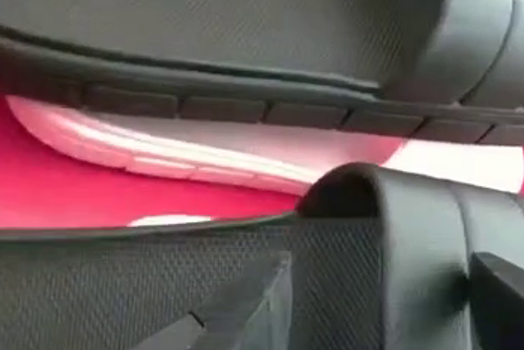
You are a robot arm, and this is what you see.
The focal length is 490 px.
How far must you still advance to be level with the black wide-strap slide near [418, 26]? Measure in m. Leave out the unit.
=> 0.051
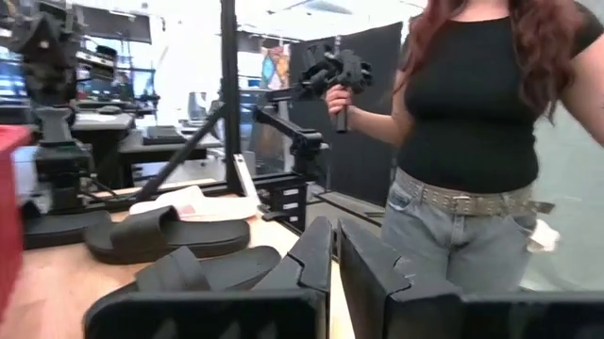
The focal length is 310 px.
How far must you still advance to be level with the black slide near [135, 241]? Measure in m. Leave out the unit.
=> 0.295
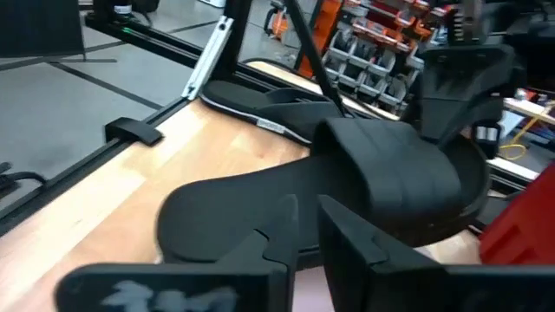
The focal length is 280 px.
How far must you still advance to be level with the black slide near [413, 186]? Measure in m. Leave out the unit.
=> 0.057
